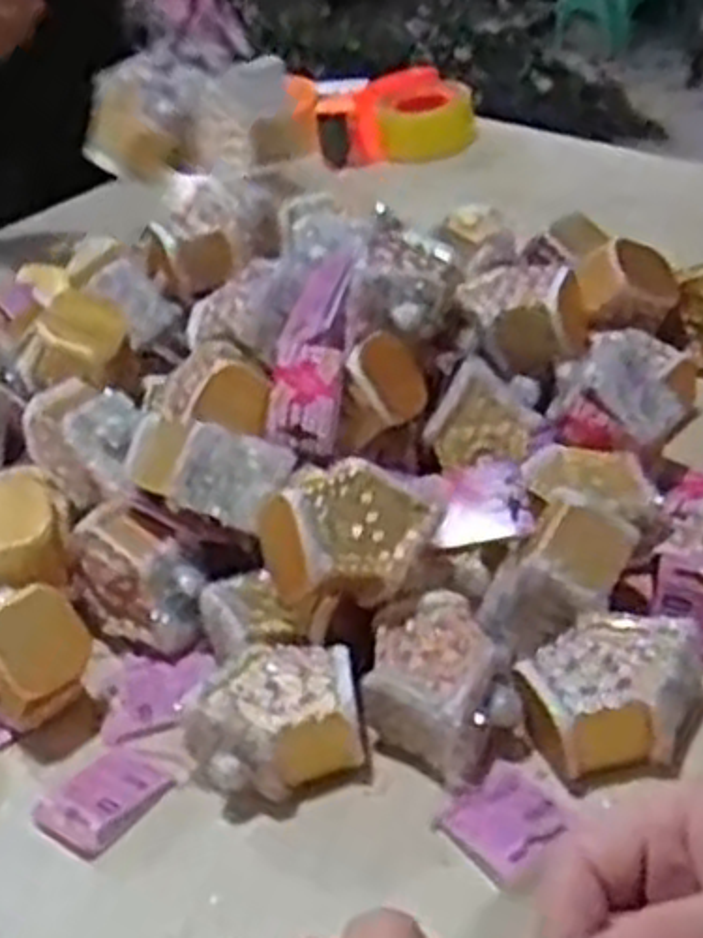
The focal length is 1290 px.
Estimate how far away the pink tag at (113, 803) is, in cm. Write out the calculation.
Opposite edges: (56, 840), (148, 755)
True span ≈ 6.1 cm
Apparent span = √((148 − 56)² + (840 − 755)²) = 125 px
Distance from the camera = focal length × true span / apparent span = 1290 × 6.1 / 125 = 63.0 cm
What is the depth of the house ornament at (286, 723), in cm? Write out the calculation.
Opposite edges: (182, 727), (363, 727)
True span ≈ 8.8 cm
Apparent span = 363 − 182 = 181 px
Distance from the camera = focal length × true span / apparent span = 1290 × 8.8 / 181 = 62.7 cm
